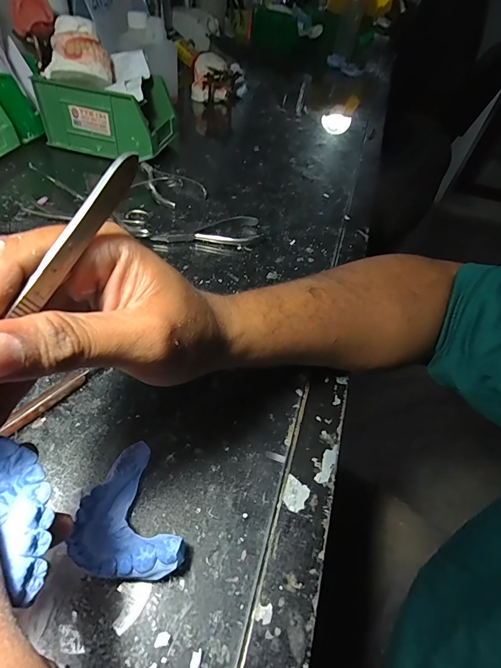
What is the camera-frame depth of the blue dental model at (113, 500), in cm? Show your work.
Edges: (139, 441), (139, 581)
Actual span parallel to the image plane ≈ 7.9 cm
Span in pixels = 581 - 441 = 140 px
Focal length ≈ 360 px
Distance from the camera = focal length × actual span / span in pixels = 360 × 7.9 / 140 = 20.3 cm
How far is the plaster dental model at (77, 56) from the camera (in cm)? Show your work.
Edges: (78, 16), (78, 85)
Actual span parallel to the image plane ≈ 8.9 cm
Span in pixels = 85 - 16 = 69 px
Distance from the camera = focal length × actual span / span in pixels = 360 × 8.9 / 69 = 46.4 cm
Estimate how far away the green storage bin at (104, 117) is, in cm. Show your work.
Edges: (40, 116), (175, 117)
Actual span parallel to the image plane ≈ 19.8 cm
Span in pixels = √((175 - 40)² + (117 - 116)²) = 135 px
Distance from the camera = focal length × actual span / span in pixels = 360 × 19.8 / 135 = 52.8 cm
